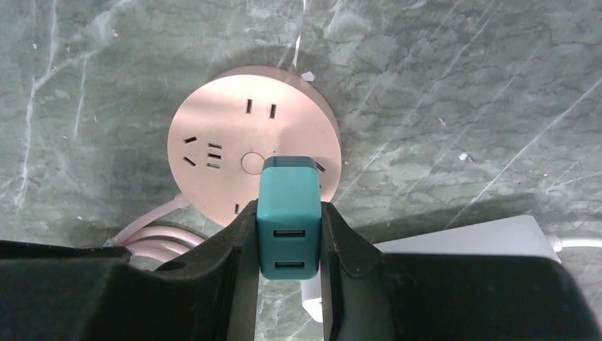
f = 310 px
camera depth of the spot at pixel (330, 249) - 3 in
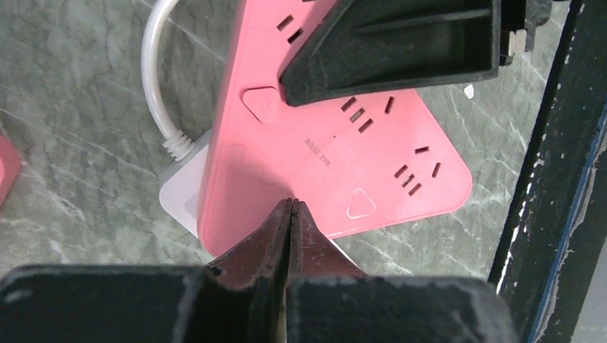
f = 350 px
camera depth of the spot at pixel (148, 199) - 8 in
